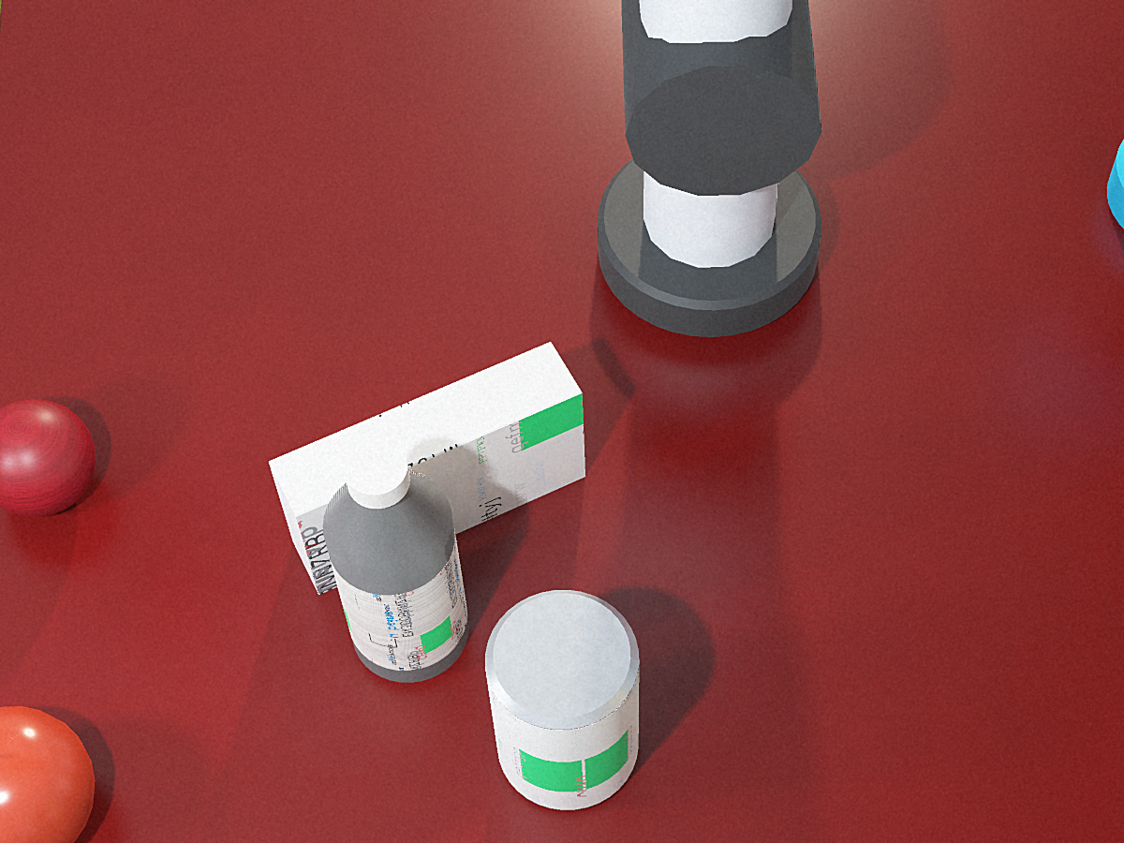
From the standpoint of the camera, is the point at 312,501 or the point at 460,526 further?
the point at 460,526

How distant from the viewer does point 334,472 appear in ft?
3.23

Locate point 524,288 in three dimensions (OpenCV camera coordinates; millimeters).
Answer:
(-23, -82, 1157)

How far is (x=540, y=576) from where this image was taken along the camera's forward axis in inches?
41.21

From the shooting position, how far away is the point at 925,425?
109.3 centimetres

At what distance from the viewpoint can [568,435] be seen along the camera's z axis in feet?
3.40

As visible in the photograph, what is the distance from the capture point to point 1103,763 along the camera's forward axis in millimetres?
977

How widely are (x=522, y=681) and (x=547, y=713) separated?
0.02m

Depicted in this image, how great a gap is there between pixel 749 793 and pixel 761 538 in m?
0.15

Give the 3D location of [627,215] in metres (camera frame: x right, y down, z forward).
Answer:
(0.040, -0.125, 1.141)

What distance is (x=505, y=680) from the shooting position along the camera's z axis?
892 millimetres

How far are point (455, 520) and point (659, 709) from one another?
0.514ft

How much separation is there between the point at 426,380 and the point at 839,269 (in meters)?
0.26

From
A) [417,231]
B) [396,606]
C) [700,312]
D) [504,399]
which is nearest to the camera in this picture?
[396,606]

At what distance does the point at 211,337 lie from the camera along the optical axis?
1.14 metres

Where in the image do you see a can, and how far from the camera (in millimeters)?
[564,698], 886 millimeters

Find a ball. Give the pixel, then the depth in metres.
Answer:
[43,458], 1.030 metres

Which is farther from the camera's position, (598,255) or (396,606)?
(598,255)

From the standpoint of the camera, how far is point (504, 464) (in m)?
1.03
